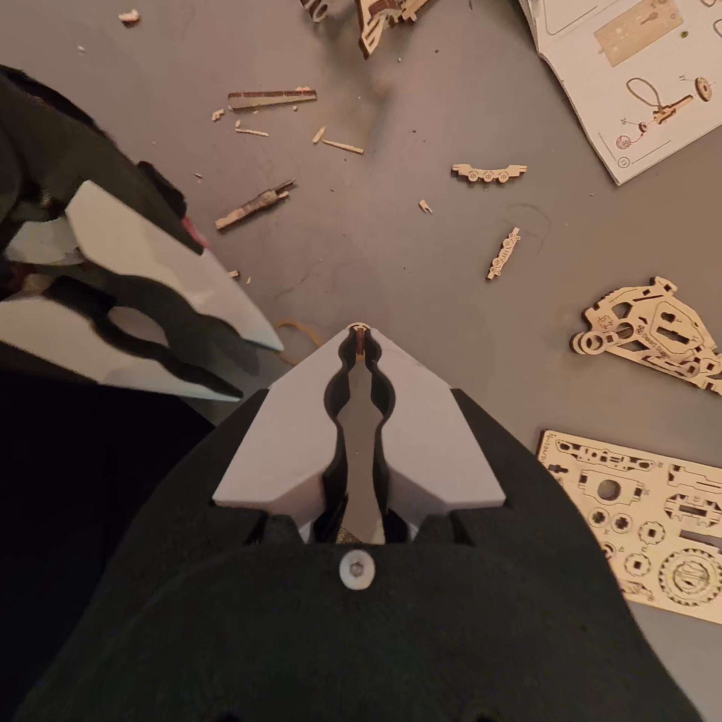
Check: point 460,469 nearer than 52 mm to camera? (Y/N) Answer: N
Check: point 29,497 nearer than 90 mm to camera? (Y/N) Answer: N
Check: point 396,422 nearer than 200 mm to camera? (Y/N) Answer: Y
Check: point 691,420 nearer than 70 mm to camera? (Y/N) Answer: N
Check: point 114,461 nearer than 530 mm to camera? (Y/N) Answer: Y
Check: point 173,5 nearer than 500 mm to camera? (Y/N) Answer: Y
